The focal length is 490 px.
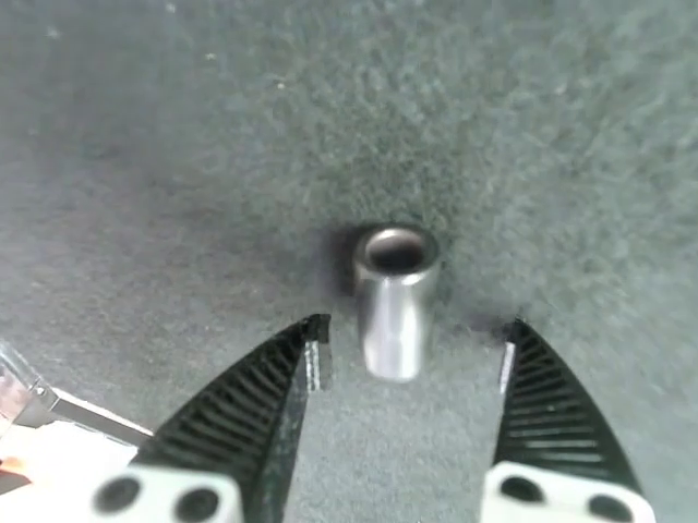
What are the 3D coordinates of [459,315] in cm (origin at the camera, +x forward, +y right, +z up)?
(13.6, 3.2, -1.7)

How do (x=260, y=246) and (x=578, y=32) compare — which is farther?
(x=260, y=246)

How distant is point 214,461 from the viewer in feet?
0.28

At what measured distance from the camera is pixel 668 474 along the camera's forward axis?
0.16m

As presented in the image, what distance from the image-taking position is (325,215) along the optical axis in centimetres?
12.3

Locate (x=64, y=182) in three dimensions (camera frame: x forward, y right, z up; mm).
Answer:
(131, -74, 19)

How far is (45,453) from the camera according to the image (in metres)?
0.24

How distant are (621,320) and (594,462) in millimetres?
58

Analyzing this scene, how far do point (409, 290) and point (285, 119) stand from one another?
0.05 meters

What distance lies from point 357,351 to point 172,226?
0.216ft

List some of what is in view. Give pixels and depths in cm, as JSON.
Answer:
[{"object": "sleeve", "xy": [395, 300], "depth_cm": 11.4}]

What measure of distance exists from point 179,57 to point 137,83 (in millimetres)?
13

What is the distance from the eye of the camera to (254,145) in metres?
0.11

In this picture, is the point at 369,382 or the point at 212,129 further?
the point at 369,382

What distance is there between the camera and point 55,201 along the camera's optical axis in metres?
0.14

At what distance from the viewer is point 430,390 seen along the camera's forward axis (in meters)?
0.16

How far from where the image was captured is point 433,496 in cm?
20.1

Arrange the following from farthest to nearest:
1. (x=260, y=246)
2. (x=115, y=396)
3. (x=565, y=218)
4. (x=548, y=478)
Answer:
(x=115, y=396), (x=260, y=246), (x=565, y=218), (x=548, y=478)
